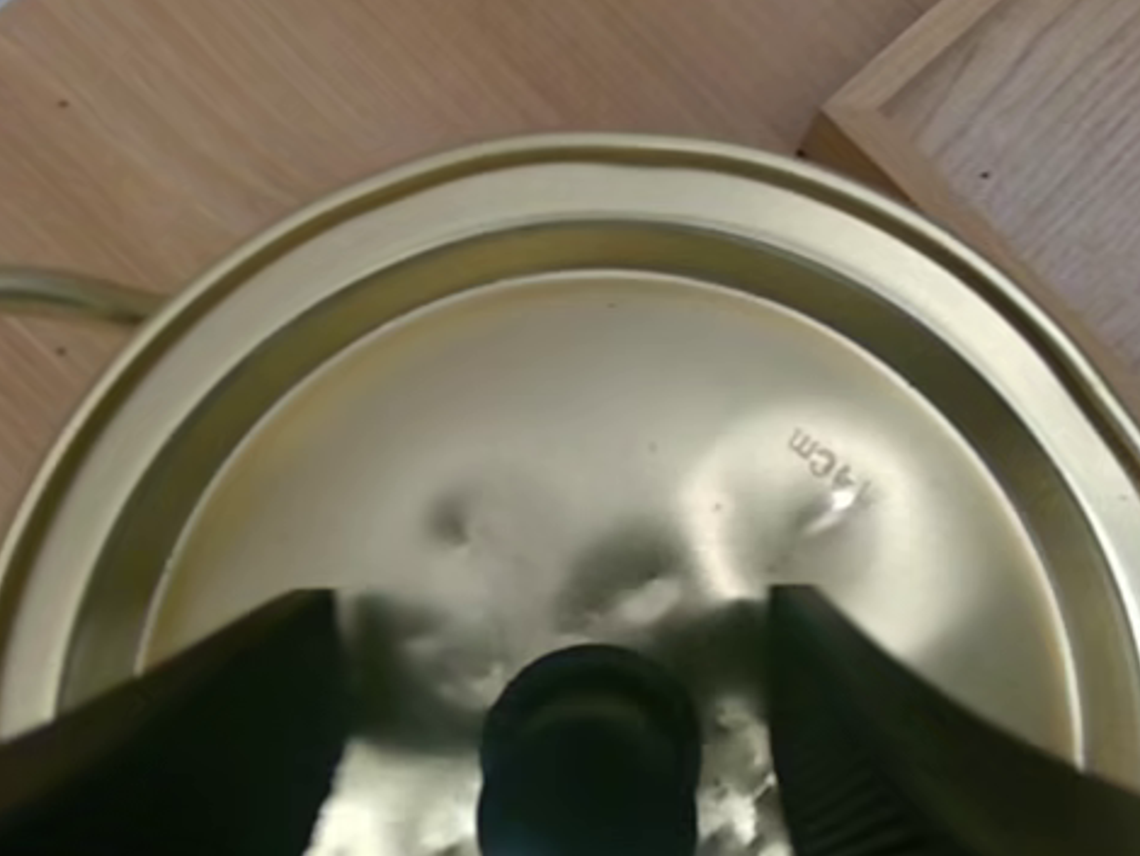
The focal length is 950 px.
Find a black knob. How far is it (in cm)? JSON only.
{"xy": [590, 794], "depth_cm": 10.2}
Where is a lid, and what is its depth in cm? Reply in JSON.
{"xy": [663, 420], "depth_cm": 13.3}
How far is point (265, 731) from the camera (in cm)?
10.7
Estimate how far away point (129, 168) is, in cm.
20.7
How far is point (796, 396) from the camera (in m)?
0.13
